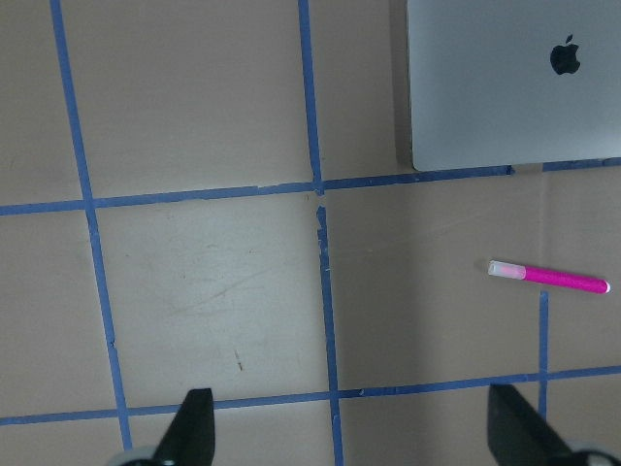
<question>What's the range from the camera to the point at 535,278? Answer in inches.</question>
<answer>19.0 in</answer>
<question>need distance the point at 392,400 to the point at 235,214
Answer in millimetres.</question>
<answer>278 mm</answer>
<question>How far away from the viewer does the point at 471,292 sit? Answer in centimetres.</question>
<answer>49.6 cm</answer>
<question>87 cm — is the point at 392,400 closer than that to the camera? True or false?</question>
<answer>true</answer>
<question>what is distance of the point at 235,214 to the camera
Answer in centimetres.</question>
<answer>47.6 cm</answer>
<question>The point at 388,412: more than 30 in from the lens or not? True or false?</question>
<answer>false</answer>
